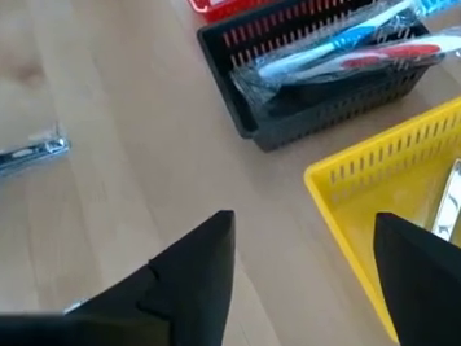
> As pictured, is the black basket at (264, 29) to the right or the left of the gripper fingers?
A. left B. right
A
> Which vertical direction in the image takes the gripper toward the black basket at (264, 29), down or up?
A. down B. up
B
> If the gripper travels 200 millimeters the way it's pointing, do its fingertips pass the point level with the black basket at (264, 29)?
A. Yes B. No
B
